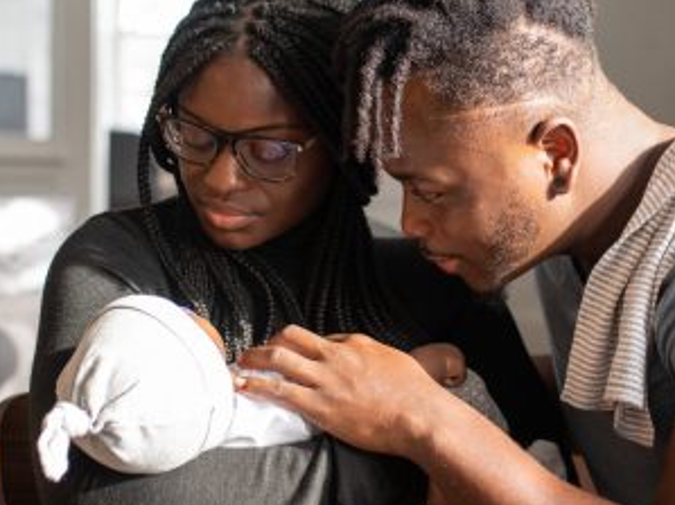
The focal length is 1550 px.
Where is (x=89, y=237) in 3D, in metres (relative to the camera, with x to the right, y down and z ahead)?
(-0.24, -0.01, 1.50)

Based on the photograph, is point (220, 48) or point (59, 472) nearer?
point (59, 472)

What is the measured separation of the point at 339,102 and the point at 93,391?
424 millimetres

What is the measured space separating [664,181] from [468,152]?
7.0 inches

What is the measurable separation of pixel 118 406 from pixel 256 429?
147mm

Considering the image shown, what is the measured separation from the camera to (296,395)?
4.20ft

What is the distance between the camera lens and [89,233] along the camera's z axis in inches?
59.4

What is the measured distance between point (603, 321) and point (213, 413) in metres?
0.36

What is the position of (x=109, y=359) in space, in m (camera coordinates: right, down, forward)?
(-0.18, 0.08, 1.22)

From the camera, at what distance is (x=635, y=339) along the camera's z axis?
1312 millimetres

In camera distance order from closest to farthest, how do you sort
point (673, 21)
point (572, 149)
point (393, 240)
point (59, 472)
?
1. point (59, 472)
2. point (572, 149)
3. point (393, 240)
4. point (673, 21)

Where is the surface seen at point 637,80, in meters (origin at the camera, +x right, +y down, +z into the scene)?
(1.37, -0.79, 6.98)

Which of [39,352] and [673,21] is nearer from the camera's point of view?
[39,352]

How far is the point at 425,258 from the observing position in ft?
5.07

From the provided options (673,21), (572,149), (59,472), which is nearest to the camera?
(59,472)

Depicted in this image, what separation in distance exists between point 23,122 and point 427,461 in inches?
244

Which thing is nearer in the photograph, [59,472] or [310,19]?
[59,472]

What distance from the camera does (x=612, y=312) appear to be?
136 cm

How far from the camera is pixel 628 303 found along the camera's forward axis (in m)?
1.32

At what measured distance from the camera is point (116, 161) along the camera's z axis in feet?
23.4

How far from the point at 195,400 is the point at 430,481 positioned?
0.24 meters

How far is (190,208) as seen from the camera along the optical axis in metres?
1.59

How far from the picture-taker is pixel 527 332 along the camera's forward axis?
16.0ft
